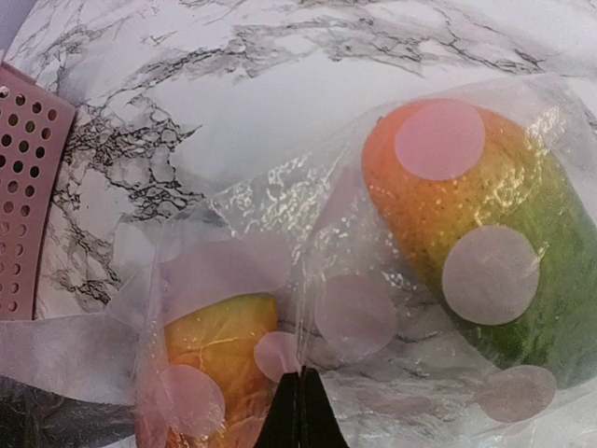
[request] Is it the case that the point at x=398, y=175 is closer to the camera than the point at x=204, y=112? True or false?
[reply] true
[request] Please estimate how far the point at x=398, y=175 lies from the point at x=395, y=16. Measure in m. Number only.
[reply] 0.106
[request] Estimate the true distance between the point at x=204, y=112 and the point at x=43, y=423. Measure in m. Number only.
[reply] 0.175
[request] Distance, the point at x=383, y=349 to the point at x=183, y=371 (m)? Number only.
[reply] 0.078
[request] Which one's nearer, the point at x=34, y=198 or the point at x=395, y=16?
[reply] point at x=395, y=16
